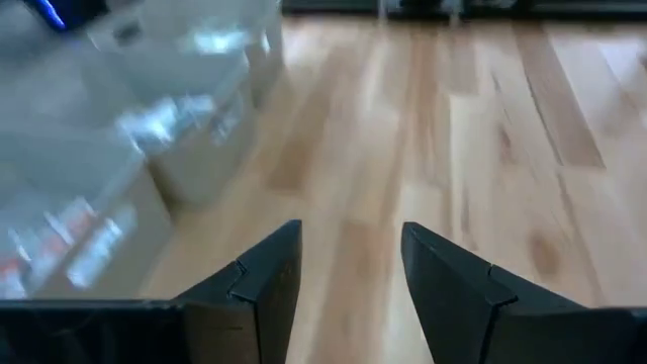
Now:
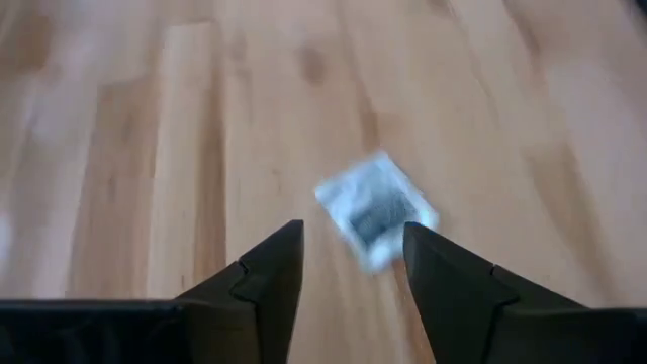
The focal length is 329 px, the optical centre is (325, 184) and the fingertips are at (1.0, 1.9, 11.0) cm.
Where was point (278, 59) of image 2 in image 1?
[505, 240]
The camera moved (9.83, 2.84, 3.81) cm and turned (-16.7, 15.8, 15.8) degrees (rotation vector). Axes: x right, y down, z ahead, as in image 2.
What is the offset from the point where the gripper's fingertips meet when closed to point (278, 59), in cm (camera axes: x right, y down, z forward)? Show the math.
In image 1: (505, 240)
Lens distortion: small
With the camera's turn undone = (505, 240) rotated by (16.7, -15.8, -15.8) degrees = (397, 108)
Parallax in x = 397 - 278 = 119 px
Pixels from centre = 397 - 325 = 72 px
Depth = (focal length * move right - pixels from centre * move ahead) / parallax = (329 * 9.83 - 72 * 3.81) / 119 = (3234.07 - 274.32) / 119 = 2959.75 / 119 = 24.9 cm
Right of the camera = (x - centre x) * depth / focal length = (278 - 325) * 24.9 / 329 = -3.6 cm
Down from the camera = (y - centre y) * depth / focal length = (59 - 184) * 24.9 / 329 = -9.5 cm
From the fingertips = (right, down, depth) - fingertips = (-3.6, -9.5, 24.9) - (1.0, 1.9, 11.0) = (-4.6, -11.4, 13.9) cm
Between the fingers? no
